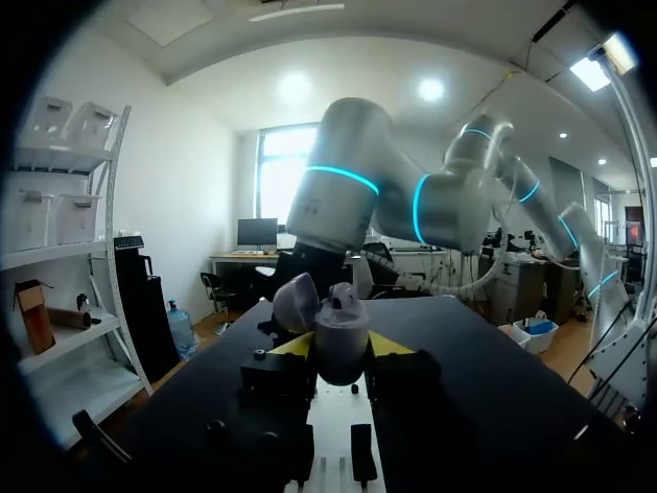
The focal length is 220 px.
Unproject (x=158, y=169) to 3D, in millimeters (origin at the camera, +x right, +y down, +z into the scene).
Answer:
(-1603, -720, 1509)

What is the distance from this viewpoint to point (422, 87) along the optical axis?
6.040 ft

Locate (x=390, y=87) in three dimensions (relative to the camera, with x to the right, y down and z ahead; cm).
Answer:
(66.7, -181.1, 194.0)

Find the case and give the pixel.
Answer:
(341,337)

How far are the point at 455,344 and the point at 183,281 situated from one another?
237.4 centimetres

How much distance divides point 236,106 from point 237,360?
2851 mm

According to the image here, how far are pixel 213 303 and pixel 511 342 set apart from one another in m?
2.86

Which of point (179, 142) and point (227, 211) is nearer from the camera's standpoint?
point (179, 142)

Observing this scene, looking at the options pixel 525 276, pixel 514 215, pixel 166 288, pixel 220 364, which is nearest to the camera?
pixel 220 364

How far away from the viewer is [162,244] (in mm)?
1639

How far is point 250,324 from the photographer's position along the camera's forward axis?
0.53m

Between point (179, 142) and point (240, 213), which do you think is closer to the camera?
point (179, 142)

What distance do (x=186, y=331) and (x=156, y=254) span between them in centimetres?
75.3

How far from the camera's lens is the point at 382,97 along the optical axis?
2.18 metres

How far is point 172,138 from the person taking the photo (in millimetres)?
1615

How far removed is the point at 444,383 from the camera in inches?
10.22

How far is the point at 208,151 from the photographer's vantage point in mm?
2267

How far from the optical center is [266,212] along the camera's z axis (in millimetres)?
3160
